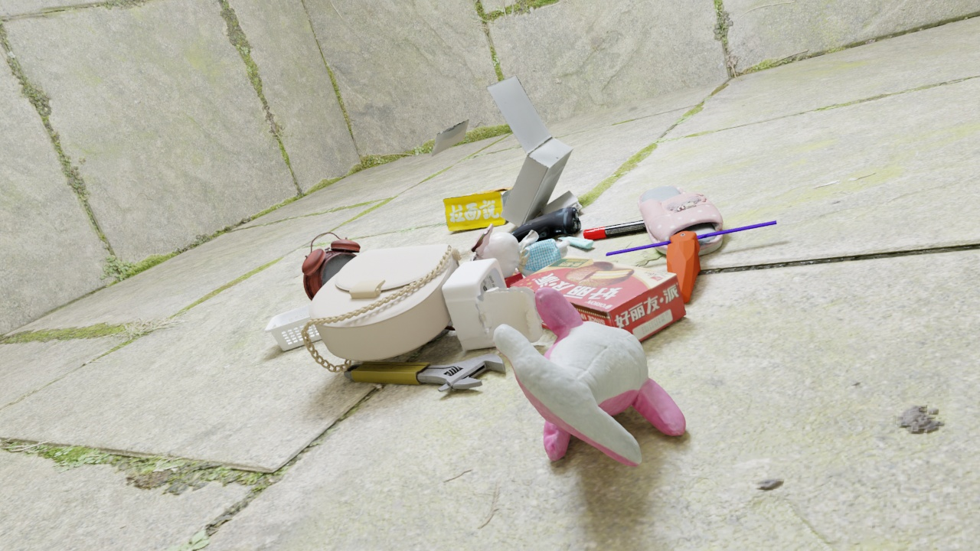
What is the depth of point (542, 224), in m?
1.336
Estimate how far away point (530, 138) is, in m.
1.431
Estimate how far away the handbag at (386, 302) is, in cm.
102.0
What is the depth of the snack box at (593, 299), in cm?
93.6
